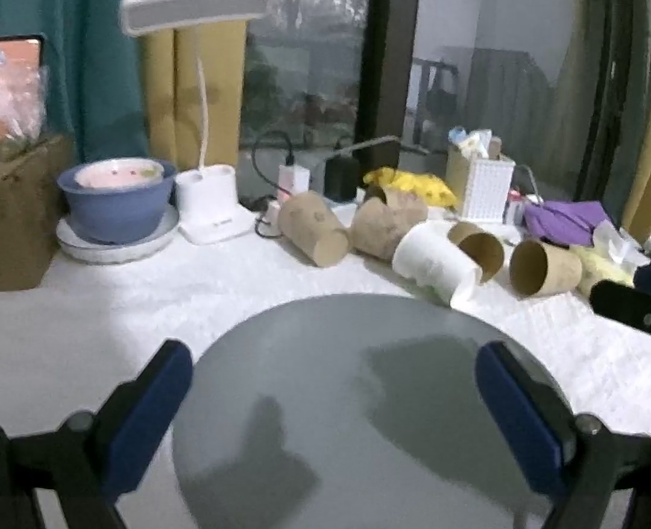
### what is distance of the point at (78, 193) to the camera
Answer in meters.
~0.344 meters

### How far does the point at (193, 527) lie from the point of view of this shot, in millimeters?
~163 millimeters

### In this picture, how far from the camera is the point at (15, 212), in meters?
~0.271 meters

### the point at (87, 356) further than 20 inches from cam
no

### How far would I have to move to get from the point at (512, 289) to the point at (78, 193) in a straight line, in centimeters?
~53.6 centimeters

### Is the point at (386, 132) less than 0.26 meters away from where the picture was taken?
no

